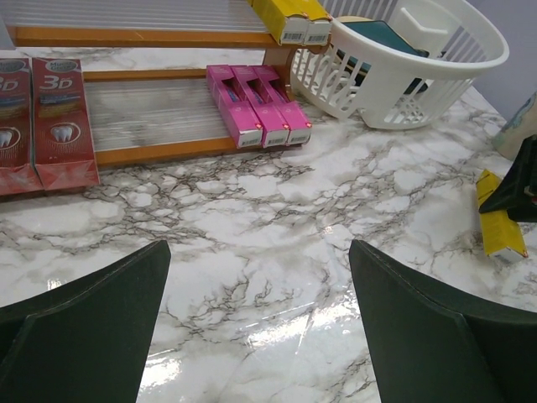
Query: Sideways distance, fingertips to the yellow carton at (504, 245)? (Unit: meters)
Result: 0.320 m to the right
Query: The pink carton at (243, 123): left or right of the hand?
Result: left
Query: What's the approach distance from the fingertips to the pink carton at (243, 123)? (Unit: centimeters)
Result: around 29.7 cm
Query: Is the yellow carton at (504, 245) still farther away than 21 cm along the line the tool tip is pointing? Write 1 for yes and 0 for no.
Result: 0
